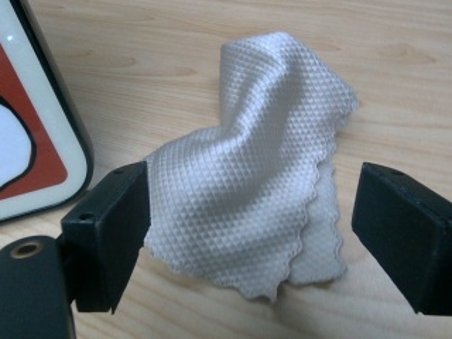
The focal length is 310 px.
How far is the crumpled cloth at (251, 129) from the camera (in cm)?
14.8
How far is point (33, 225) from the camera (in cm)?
15.7
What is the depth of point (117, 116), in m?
0.199
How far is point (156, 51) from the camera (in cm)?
24.2
